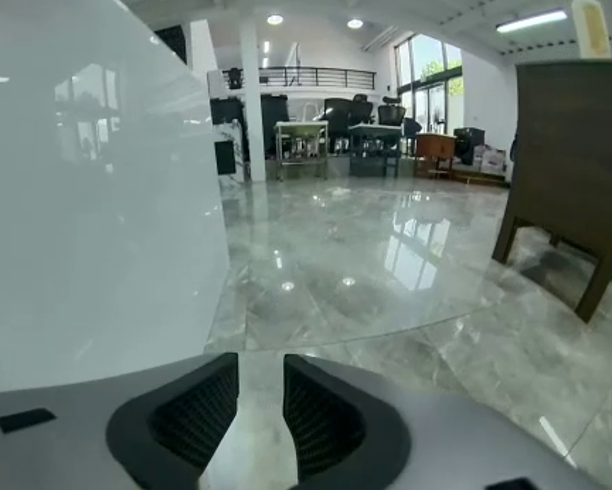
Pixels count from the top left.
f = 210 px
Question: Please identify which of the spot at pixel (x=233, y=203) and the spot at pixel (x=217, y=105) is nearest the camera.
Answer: The spot at pixel (x=233, y=203) is nearer.

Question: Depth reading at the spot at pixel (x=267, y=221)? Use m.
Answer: 1.3 m or so.

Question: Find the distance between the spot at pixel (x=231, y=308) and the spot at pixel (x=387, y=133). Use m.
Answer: My estimate is 3.6 m.

